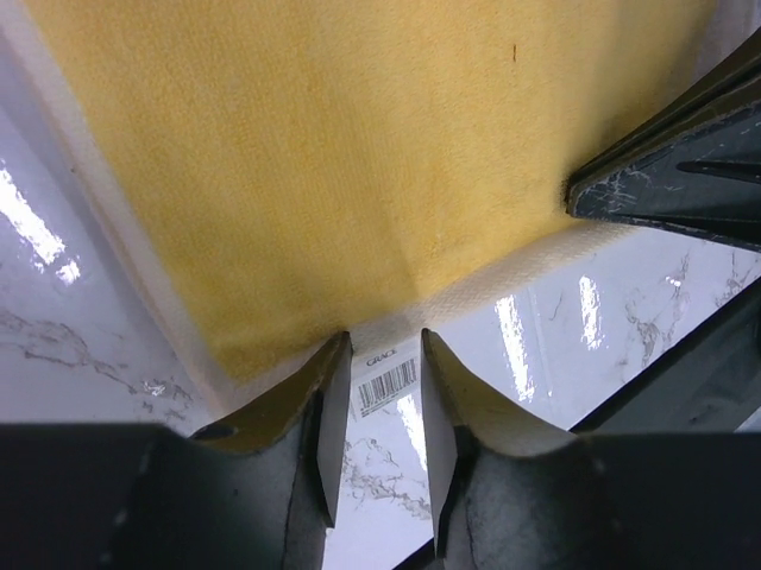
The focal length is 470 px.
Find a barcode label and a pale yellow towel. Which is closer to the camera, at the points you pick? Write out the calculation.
Barcode label: pixel (376, 392), depth ≈ 17.1 cm
Pale yellow towel: pixel (321, 160), depth ≈ 13.0 cm
Depths: 13.0 < 17.1
Closer: pale yellow towel
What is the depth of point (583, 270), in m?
0.204
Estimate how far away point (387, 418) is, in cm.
17.8
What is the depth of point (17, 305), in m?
0.110
